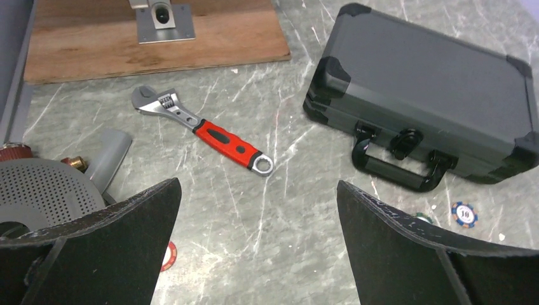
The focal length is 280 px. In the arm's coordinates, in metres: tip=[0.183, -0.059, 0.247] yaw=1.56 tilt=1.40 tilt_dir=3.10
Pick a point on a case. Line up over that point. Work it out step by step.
Case: at (429, 96)
Spot straight below the gripper: (237, 256)
Offset right in the image ~ 0.254 m
Offset up in the image ~ 0.205 m
Image right, in the arm's axes = (cos(yaw), sin(yaw)) = (cos(1.56), sin(1.56)) = (0.011, 1.000)
Image up, in the arm's axes = (-sin(yaw), cos(yaw)) = (-1.000, 0.011)
Move = offset right * image right + offset up * image up = 0.254 * (0.011, 1.000) + 0.205 * (-1.000, 0.011) = (-0.202, 0.256) m
Target = tip + move = (0.183, -0.059) + (-0.202, 0.256) = (-0.019, 0.197) m
Length of the move = sqrt((-0.202)**2 + 0.256**2) = 0.326 m
Already lined up (within 0.02 m)? 0.326 >= 0.02, so no
